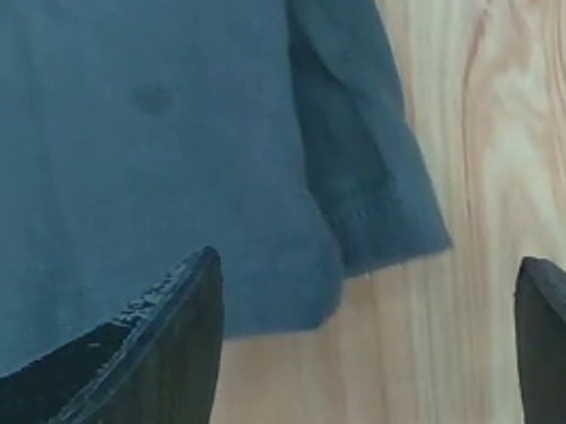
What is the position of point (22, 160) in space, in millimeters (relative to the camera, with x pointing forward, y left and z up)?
(208, 57, 12)

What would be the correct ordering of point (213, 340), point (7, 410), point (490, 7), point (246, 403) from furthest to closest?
1. point (246, 403)
2. point (490, 7)
3. point (213, 340)
4. point (7, 410)

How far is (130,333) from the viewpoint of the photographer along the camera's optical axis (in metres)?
0.109

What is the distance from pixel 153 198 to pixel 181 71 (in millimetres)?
28

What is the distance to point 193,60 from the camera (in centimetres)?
19.8

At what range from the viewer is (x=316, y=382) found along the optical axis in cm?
21.3

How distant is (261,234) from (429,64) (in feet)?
0.166

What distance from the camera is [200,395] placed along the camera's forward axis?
132 millimetres

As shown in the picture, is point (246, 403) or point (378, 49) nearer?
point (378, 49)

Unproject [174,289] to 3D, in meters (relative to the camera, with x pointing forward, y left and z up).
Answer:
(0.125, 0.014, -0.010)

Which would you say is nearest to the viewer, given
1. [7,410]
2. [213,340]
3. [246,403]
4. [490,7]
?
[7,410]

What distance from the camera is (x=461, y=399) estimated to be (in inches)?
8.00

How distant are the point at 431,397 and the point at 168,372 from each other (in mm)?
109

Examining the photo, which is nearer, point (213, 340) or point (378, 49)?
point (213, 340)

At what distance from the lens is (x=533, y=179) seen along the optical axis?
0.190 m

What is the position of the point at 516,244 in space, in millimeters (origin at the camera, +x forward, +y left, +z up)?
(194, -50, -7)

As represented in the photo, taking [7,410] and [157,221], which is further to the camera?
[157,221]

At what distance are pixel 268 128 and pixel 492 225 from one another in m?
0.052

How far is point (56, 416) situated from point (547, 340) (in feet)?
0.211

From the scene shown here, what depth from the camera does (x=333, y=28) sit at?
7.58 inches

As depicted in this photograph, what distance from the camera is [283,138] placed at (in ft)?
0.638

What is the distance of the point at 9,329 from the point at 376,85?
0.321 feet

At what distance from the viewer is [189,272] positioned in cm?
13.3
